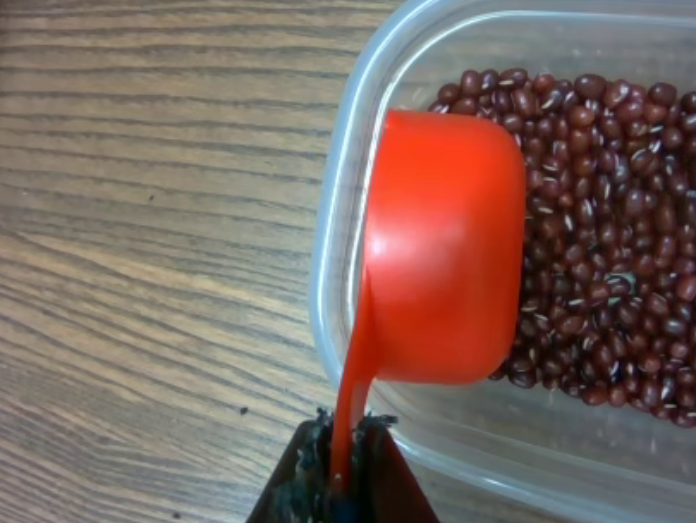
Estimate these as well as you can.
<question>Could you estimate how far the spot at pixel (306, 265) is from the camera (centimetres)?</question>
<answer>21 centimetres.</answer>
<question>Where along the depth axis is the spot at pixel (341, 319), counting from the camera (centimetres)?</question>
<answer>13 centimetres.</answer>
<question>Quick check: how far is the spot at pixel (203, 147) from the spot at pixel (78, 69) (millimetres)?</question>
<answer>67 millimetres.</answer>
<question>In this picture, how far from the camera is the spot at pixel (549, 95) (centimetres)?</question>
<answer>15 centimetres.</answer>
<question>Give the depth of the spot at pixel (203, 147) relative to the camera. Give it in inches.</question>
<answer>9 inches.</answer>
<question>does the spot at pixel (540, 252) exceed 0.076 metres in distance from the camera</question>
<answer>Yes.</answer>
